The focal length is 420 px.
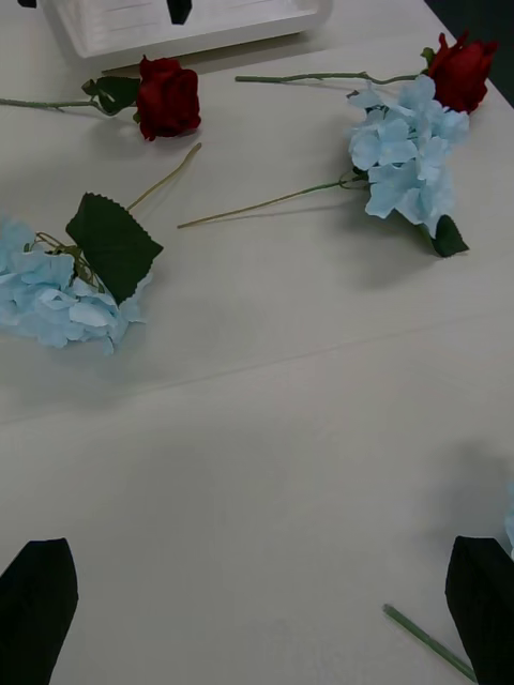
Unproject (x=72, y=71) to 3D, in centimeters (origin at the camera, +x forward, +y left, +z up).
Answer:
(60.4, 26.0, 39.6)

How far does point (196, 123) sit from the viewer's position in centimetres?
50.5

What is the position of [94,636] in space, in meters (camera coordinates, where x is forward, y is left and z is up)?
(0.280, 0.105, -0.197)

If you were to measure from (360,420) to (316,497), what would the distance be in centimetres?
7.0

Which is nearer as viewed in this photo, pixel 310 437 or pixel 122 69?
pixel 310 437

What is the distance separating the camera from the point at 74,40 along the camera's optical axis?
55.6 cm

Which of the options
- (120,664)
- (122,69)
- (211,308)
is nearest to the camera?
(120,664)

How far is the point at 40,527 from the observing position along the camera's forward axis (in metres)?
0.314

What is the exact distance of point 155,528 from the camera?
0.309 m

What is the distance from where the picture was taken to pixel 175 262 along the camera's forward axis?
0.425m

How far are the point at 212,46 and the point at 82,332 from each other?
1.550 ft

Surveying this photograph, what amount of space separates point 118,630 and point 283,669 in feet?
0.368

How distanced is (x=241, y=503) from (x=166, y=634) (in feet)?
0.316

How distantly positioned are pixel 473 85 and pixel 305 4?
293 millimetres

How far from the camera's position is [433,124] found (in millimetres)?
376

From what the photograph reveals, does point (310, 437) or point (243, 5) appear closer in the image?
point (310, 437)

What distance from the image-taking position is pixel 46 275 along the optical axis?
12.92 inches

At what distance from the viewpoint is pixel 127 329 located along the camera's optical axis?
39.1cm

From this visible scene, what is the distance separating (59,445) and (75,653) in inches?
5.71

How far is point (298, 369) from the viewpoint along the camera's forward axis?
0.362m

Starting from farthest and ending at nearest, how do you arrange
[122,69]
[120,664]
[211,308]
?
[122,69]
[211,308]
[120,664]

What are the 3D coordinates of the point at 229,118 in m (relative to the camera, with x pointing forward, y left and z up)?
(0.527, 0.027, 0.285)

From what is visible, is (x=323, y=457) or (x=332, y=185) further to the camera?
(x=332, y=185)
